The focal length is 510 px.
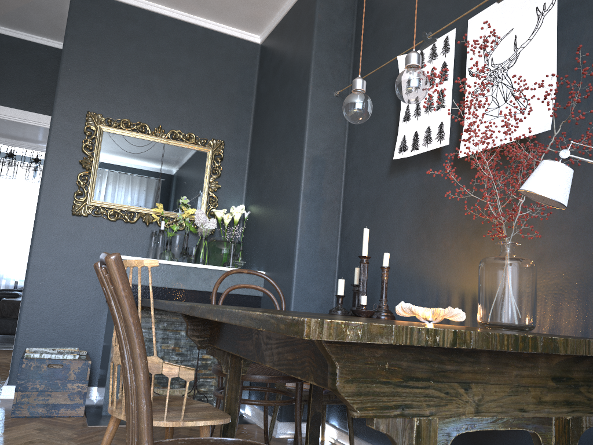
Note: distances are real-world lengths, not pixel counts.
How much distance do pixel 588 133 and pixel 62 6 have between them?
4134mm

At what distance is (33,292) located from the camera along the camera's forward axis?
11.5 ft

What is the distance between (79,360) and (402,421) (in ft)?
8.40

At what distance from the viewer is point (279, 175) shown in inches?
141

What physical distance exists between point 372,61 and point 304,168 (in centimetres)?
79

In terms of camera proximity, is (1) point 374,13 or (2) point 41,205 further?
(2) point 41,205

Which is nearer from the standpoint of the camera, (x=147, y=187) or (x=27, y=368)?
(x=27, y=368)

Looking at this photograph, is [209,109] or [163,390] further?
[209,109]

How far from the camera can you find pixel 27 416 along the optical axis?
2.91 meters

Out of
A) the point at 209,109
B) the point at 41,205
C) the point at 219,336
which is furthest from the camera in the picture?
the point at 209,109

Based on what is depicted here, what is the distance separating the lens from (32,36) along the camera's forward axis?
4.70 meters

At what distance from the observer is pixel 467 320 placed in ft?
7.12

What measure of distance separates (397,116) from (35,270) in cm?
261

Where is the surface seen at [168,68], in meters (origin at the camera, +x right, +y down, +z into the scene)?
(-1.01, -1.28, 4.05)

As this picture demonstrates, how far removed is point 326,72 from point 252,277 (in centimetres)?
146

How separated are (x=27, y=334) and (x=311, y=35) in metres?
2.76

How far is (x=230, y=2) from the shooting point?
3920 mm

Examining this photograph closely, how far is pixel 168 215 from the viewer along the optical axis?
3.90 meters

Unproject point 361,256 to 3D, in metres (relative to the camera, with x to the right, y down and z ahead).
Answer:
(0.30, 0.12, 2.35)

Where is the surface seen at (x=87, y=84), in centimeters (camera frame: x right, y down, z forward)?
(-154, -108, 378)

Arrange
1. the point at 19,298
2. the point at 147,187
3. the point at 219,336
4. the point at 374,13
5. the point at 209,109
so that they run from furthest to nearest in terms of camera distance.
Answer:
the point at 19,298 → the point at 209,109 → the point at 147,187 → the point at 374,13 → the point at 219,336

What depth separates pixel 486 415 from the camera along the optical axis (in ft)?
3.57

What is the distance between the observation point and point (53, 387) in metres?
2.97
